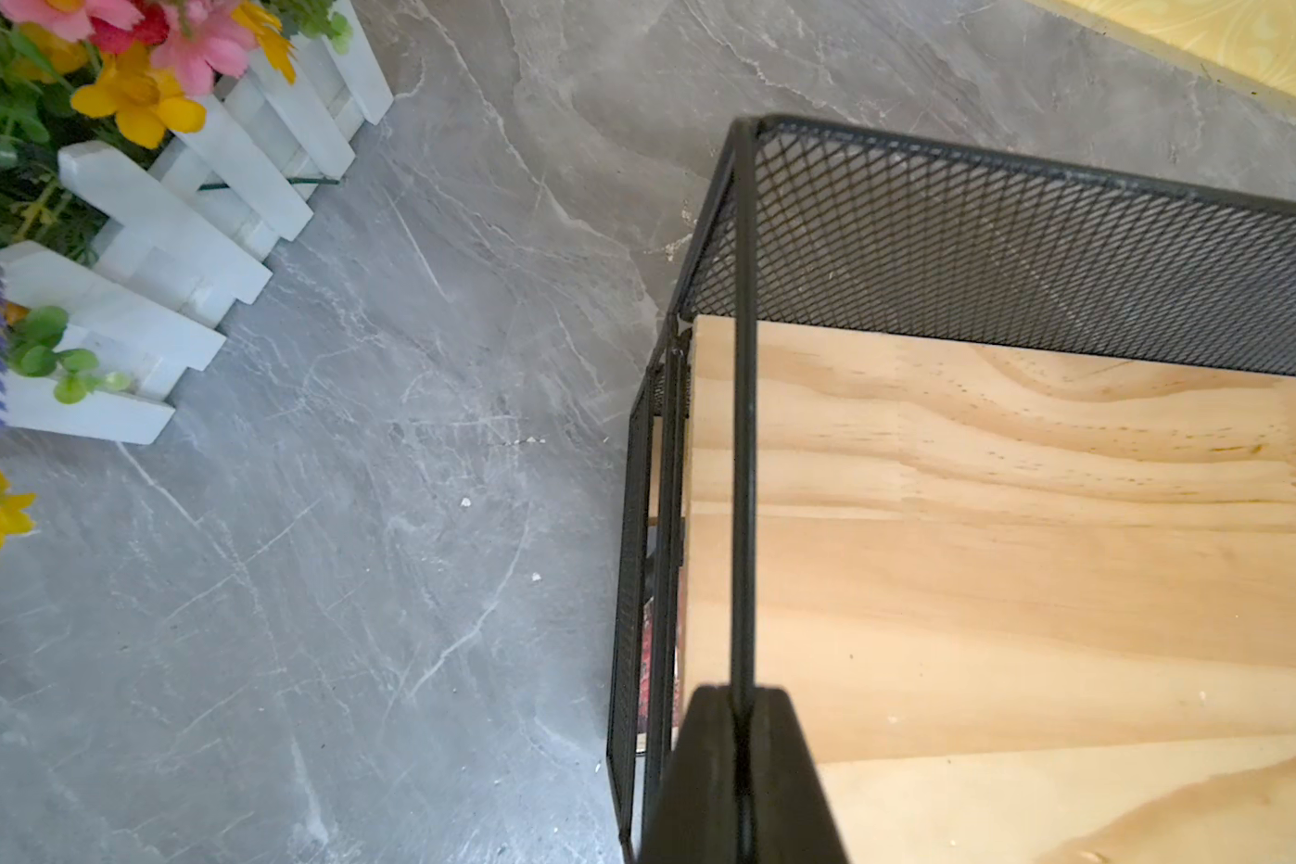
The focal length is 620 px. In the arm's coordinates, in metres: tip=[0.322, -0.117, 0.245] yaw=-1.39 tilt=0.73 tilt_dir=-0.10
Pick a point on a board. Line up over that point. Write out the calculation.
Board: at (1104, 628)
Where the gripper would land: (660, 639)
Offset right in the picture: about 0.137 m
Offset up in the picture: about -0.002 m
Picture right, in the arm's axes = (cos(yaw), sin(yaw)) = (cos(-1.39), sin(-1.39)) = (0.180, -0.984)
Picture up, in the arm's axes = (-sin(yaw), cos(yaw)) = (0.984, 0.180)
Move = offset right * picture right + offset up * picture up = 0.137 * (0.180, -0.984) + (-0.002) * (0.984, 0.180) = (0.023, -0.135) m
Target = tip + move = (0.322, -0.117) + (0.023, -0.135) = (0.345, -0.252) m
Distance to move = sqrt(0.023^2 + (-0.135)^2) = 0.137 m
Already lined up (within 0.02 m)? 0.137 >= 0.02, so no
